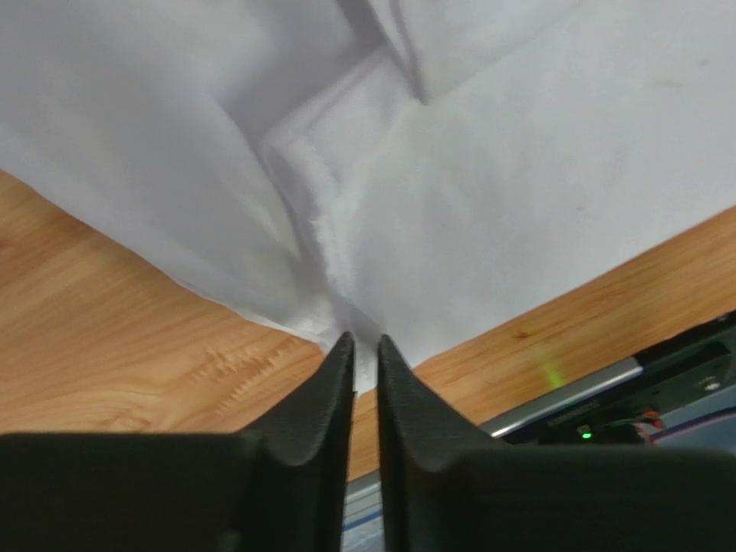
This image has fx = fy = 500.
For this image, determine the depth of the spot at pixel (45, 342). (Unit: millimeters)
142 mm
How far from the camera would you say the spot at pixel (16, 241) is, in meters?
0.114 m
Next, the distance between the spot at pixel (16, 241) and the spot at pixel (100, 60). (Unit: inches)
2.0 in
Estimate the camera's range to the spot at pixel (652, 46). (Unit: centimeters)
12.0 cm
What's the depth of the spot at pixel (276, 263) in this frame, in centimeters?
14.5 cm
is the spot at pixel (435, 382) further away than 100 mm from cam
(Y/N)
Y
